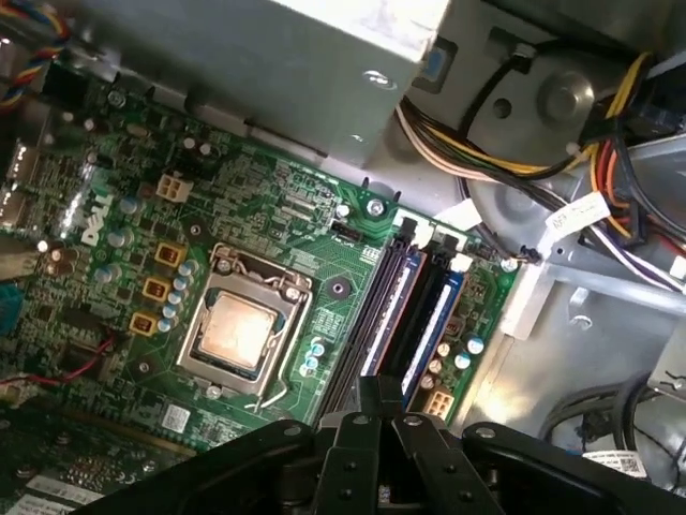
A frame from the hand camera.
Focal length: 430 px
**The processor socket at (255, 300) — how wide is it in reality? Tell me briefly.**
2.0 inches, roughly.

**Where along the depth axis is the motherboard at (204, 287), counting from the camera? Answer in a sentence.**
It's 8.1 inches away.

